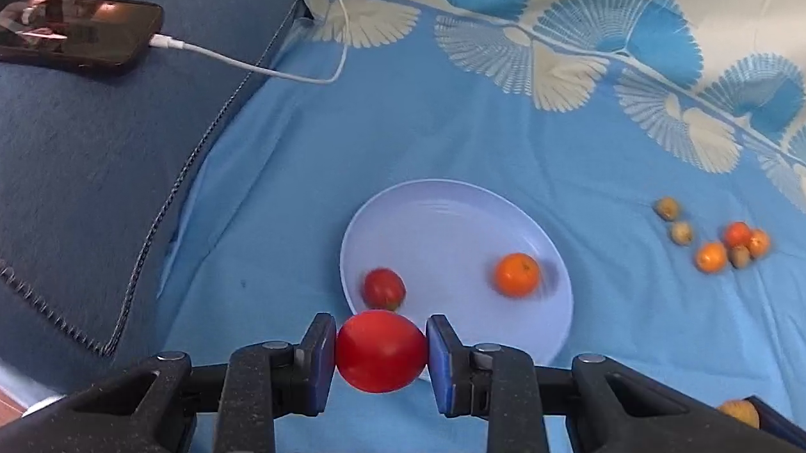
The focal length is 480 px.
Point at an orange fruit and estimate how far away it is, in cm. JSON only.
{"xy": [516, 278], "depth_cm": 37.7}
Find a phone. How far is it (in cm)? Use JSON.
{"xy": [71, 32], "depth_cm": 25.3}
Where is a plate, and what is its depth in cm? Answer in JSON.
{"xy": [445, 234], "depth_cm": 41.5}
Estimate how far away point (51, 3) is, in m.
0.264
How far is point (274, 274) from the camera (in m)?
0.361
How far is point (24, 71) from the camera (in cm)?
23.3
